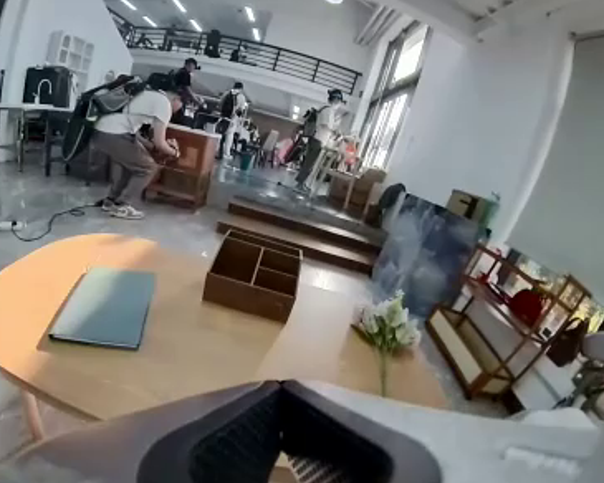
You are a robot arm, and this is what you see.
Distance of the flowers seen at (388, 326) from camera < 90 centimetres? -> yes
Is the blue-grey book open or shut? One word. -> Shut
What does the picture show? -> A gripper faces a light wooden table with a book, a divided wooden box and white flowers, while people with backpacks work in a large room behind it.
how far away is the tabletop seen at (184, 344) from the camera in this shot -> 37 centimetres
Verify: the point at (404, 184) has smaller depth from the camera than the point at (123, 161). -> no
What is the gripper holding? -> Nothing visible
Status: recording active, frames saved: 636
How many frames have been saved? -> 636 frames
